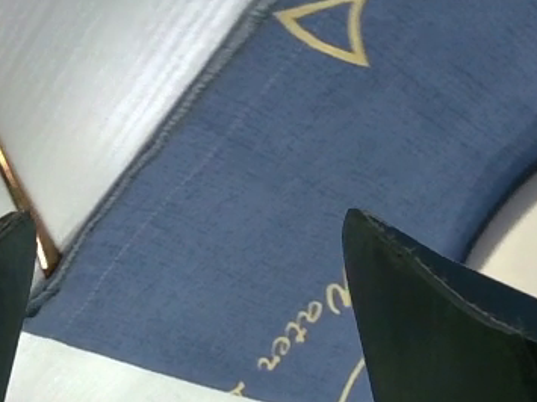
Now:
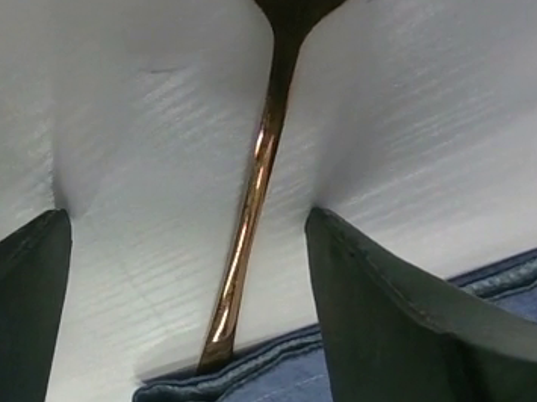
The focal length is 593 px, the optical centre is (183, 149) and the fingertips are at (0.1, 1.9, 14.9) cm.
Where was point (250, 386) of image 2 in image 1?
[76, 268]
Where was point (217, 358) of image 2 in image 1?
[51, 260]
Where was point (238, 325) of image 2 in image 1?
[43, 223]
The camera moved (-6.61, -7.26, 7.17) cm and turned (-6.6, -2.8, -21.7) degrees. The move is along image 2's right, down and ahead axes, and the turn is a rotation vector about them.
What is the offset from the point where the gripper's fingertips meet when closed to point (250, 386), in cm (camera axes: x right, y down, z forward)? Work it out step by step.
Same point in image 1: (76, 268)
Lens distortion: small
With the camera's turn undone = (76, 268) rotated by (6.6, 2.8, 21.7) degrees = (83, 158)
Parallax in y = 158 - 386 = -228 px
Pixels from centre = 158 - 149 = 9 px
Depth = (focal length · move down - pixels from centre · move ahead) / parallax = (593 · (-7.26) - 9 · 7.17) / (-228) = (-4305.18 - 64.53) / (-228) = -4369.71 / (-228) = 19.2 cm
Right of the camera = (x - centre x) · depth / focal length = (250 - 183) · 19.2 / 593 = 2.2 cm
Down from the camera = (y - centre y) · depth / focal length = (386 - 149) · 19.2 / 593 = 7.7 cm
From the fingertips = (right, down, depth) - fingertips = (2.2, 7.7, 19.2) - (0.1, 1.9, 14.9) = (2.1, 5.8, 4.3) cm
Between the fingers? no
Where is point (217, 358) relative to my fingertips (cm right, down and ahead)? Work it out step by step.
Same point in image 1: (51, 260)
Lens distortion: small
With the camera's turn undone = (51, 260) rotated by (6.6, 2.8, 21.7) degrees = (63, 141)
Parallax in y = 141 - 358 = -217 px
Pixels from centre = 141 - 149 = -8 px
Depth = (focal length · move down - pixels from centre · move ahead) / parallax = (593 · (-7.26) - (-8) · 7.17) / (-217) = (-4305.18 - (-57.36)) / (-217) = -4247.82 / (-217) = 19.6 cm
Right of the camera = (x - centre x) · depth / focal length = (217 - 183) · 19.6 / 593 = 1.1 cm
Down from the camera = (y - centre y) · depth / focal length = (358 - 149) · 19.6 / 593 = 6.9 cm
From the fingertips = (right, down, depth) - fingertips = (1.1, 6.9, 19.6) - (0.1, 1.9, 14.9) = (1.0, 5.0, 4.7) cm
Between the fingers? no
